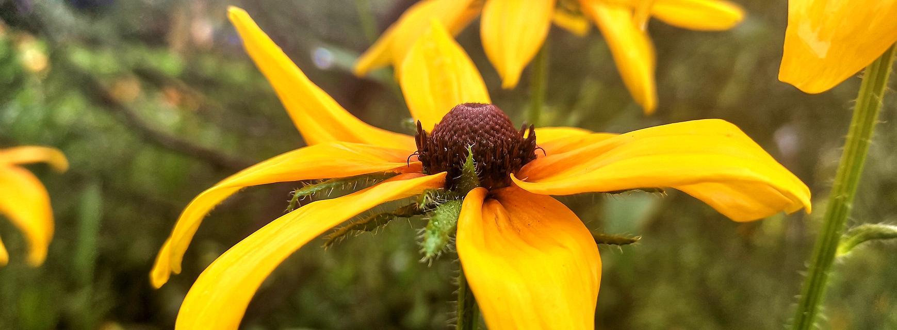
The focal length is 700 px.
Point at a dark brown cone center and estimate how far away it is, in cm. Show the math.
Position in the image: (483, 144)
Edges: (416, 142), (536, 147)
Size in pixels = √((536 − 416)² + (147 − 142)²) = 120 px
True size ≈ 1.6 cm
Distance from the camera = focal length × true size ÷ size in pixels = 700 × 1.6 ÷ 120 = 9.3 cm
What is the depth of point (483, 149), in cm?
9.3
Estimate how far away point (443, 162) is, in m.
0.093
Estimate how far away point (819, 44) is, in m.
0.072
